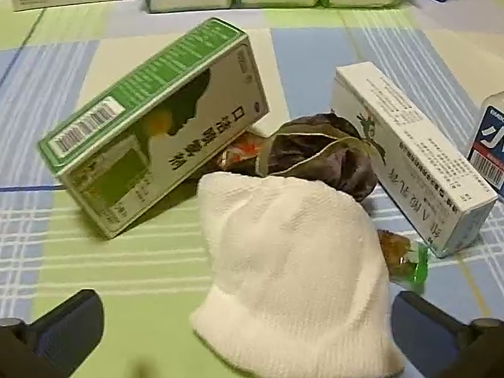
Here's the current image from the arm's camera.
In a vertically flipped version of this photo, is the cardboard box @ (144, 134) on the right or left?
Left.
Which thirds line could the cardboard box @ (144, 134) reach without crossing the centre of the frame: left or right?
Left.
